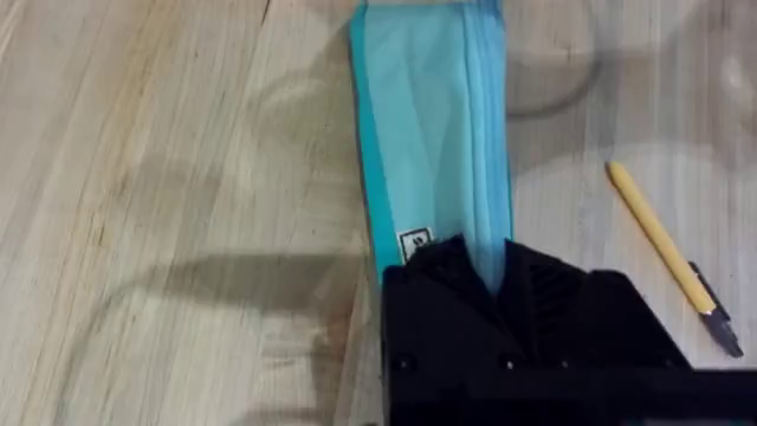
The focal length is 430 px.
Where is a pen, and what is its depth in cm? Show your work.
Pixel: (713, 315)
Edges: (612, 161), (739, 356)
Span in the image = sqrt((739 - 612)^2 + (356 - 161)^2) = 233 px
Real span: about 14.7 cm
Distance = focal length * real span / span in the image = 430 * 14.7 / 233 = 27.1 cm
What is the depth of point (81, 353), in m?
0.228
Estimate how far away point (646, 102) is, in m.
0.309
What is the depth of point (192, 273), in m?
0.243
